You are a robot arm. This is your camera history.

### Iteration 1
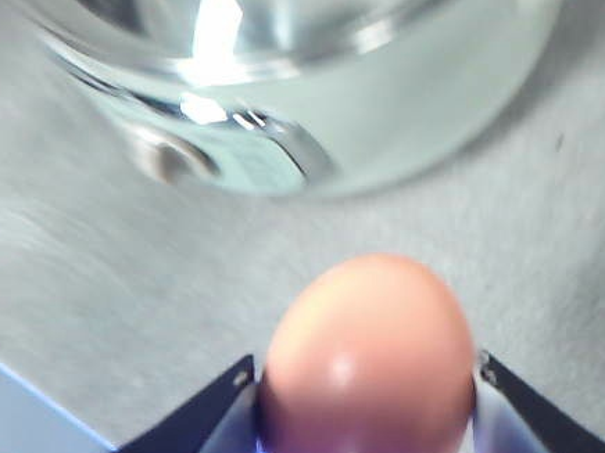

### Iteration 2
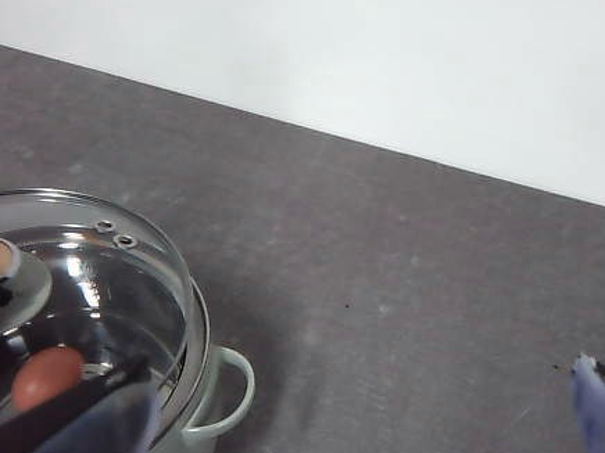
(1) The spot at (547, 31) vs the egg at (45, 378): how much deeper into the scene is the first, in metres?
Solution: 0.262 metres
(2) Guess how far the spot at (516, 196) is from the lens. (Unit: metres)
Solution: 0.819 metres
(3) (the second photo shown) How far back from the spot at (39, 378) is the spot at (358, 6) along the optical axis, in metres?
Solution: 0.321 metres
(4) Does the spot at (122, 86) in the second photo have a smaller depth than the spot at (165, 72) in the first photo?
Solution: no
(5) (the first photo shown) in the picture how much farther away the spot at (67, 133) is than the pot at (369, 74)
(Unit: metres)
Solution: 0.180 metres
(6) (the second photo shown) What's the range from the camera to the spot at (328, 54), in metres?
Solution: 0.813 metres
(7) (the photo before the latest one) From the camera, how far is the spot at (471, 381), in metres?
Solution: 0.120 metres
